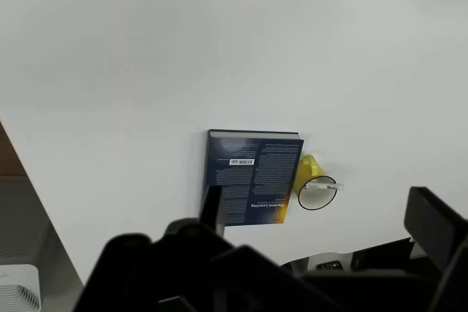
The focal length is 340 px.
> On a centred gripper, which side is a bumper pad against the yellow mug @ (314, 197) least needed, right or left?
left
> If you ran np.fliplr on the photo, which side would the yellow mug @ (314, 197) appear on, left or right?
left
